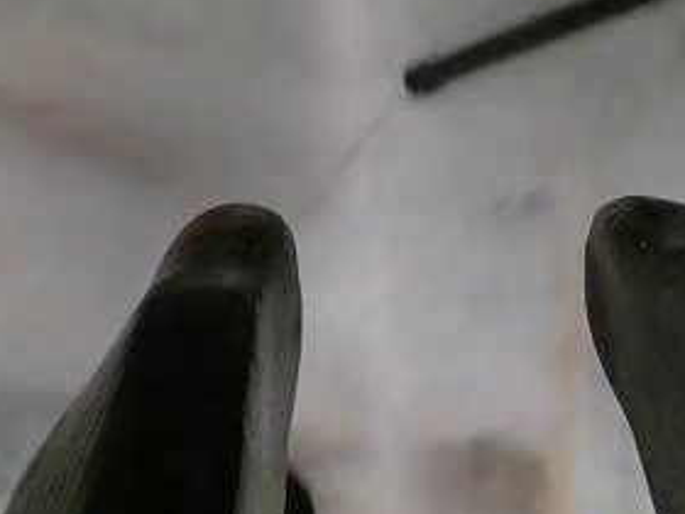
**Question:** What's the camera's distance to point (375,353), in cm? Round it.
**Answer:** Approximately 68 centimetres

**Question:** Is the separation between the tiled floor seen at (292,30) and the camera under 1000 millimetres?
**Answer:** Yep

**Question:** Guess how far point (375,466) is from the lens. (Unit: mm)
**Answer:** Approximately 674 millimetres

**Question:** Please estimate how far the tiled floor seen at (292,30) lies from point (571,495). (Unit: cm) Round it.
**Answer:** Approximately 37 centimetres

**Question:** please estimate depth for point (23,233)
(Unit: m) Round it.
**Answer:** Approximately 0.68 metres

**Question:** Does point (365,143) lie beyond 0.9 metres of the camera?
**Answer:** Nope

